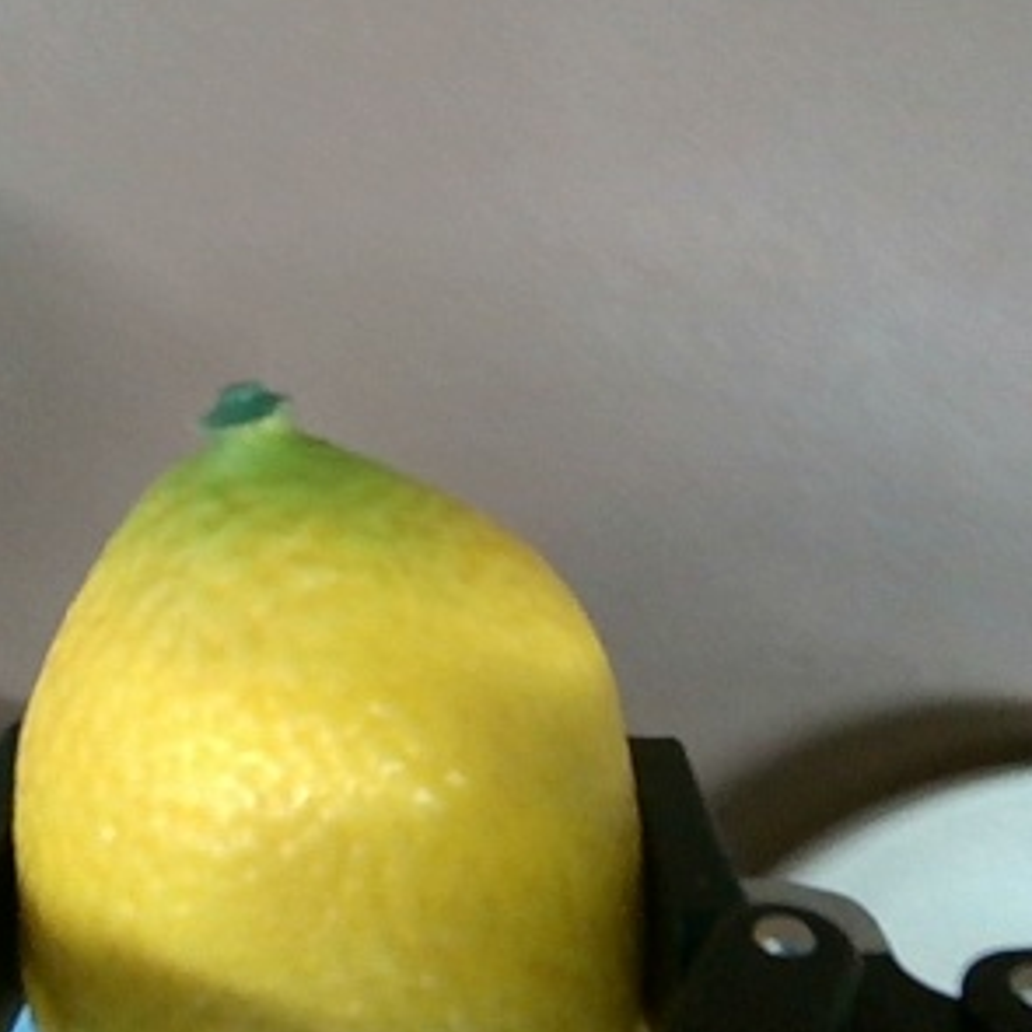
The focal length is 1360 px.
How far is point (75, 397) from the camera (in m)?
0.265
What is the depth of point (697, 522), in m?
0.285
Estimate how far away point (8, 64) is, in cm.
25.4
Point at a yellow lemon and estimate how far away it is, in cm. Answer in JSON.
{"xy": [330, 809], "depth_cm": 11.0}
